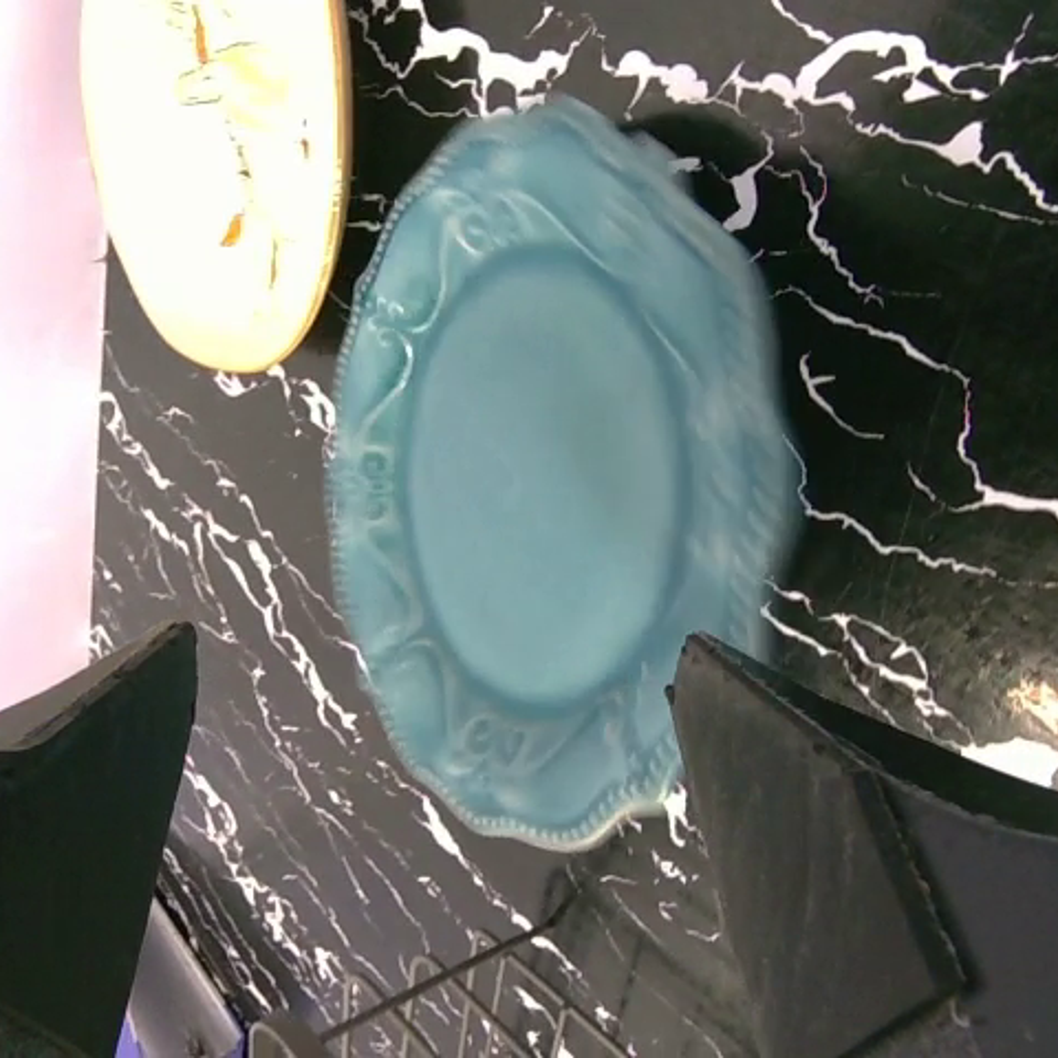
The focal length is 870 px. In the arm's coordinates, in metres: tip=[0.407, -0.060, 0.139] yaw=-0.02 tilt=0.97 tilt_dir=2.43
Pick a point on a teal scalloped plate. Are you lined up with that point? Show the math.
Teal scalloped plate: at (558, 474)
Where the gripper would land, going straight down: (769, 517)
Gap right in the picture ≈ -0.063 m
Gap up in the picture ≈ 0.002 m
Picture right, in the arm's axes = (cos(yaw), sin(yaw)) = (cos(-0.02), sin(-0.02)) = (1.000, -0.020)
Picture up, in the arm's axes = (-sin(yaw), cos(yaw)) = (0.020, 1.000)
Move = gap right * picture right + gap up * picture up = -0.063 * (1.000, -0.020) + 0.002 * (0.020, 1.000) = (-0.063, 0.003) m
New position = tip + move = (0.407, -0.060) + (-0.063, 0.003) = (0.344, -0.057) m
Length of the move = sqrt((-0.063)^2 + 0.003^2) = 0.063 m
Lined up (within 0.02 m)? 0.063 >= 0.02, so no
